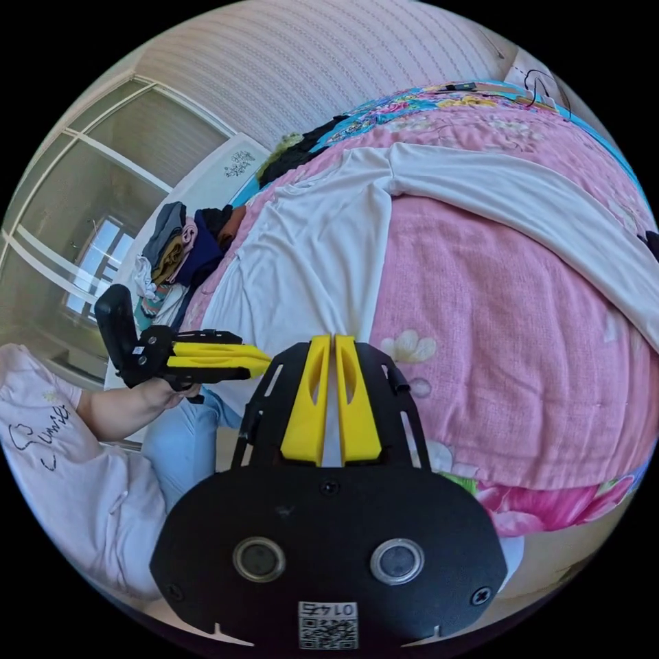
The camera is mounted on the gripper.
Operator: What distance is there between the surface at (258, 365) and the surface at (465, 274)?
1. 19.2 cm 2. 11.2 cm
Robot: 1
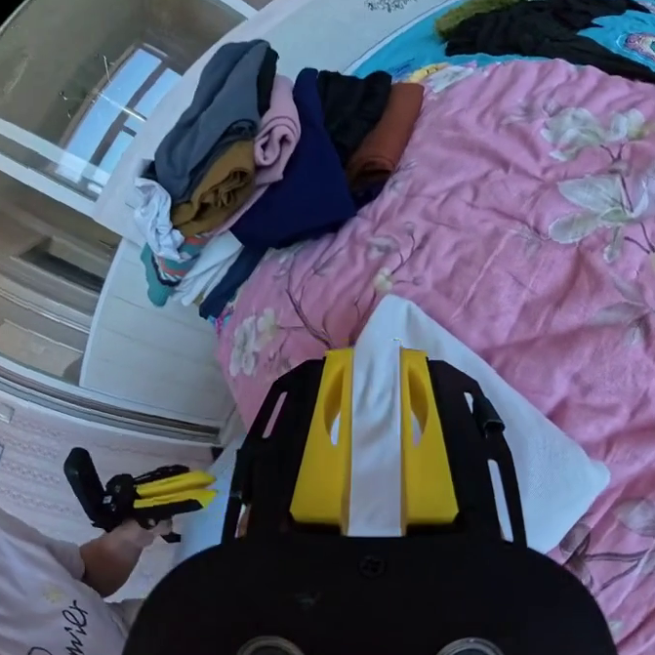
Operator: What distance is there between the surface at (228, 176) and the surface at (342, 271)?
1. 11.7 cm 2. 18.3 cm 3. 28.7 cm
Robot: 2
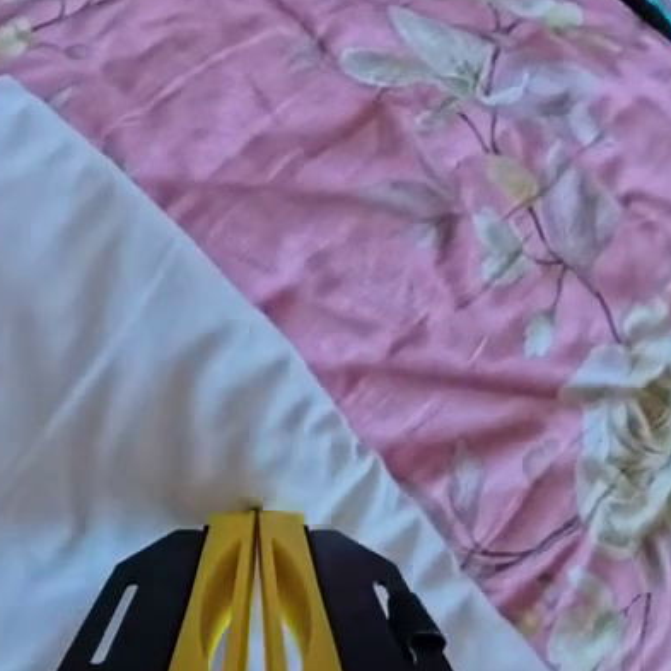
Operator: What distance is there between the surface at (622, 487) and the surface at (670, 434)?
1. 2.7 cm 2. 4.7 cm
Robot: 2
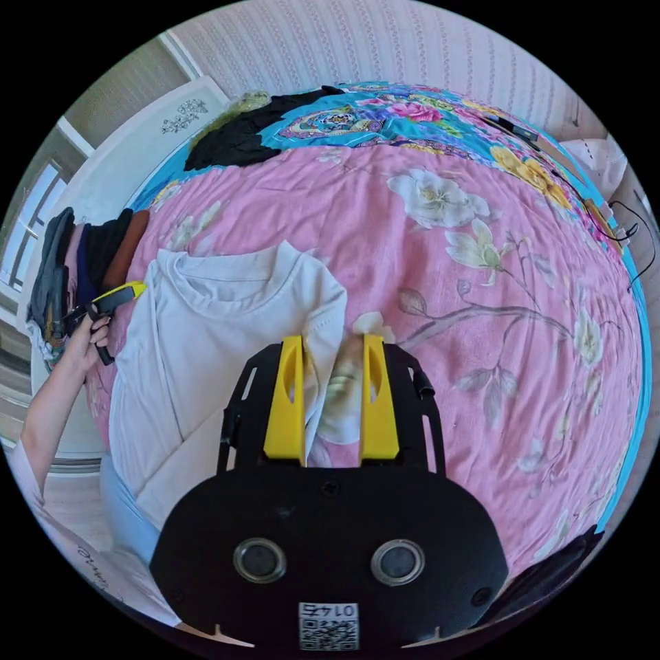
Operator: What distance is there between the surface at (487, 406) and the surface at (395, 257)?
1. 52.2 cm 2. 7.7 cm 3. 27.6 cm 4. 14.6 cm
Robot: 4
